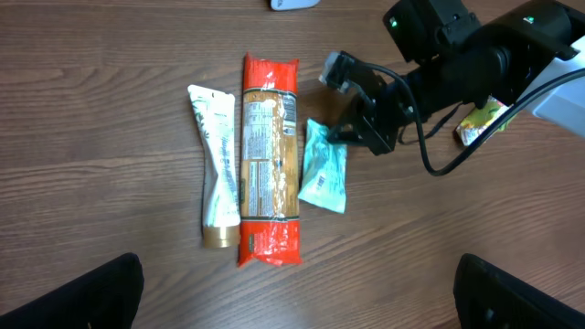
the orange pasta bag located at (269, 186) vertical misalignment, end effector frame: Down by 5 inches.
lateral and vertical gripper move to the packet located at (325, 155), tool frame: Right by 2 inches, then down by 4 inches.
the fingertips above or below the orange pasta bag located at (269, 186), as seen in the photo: Below.
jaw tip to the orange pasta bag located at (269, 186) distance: 12 inches.
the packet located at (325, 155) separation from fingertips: 14 inches.
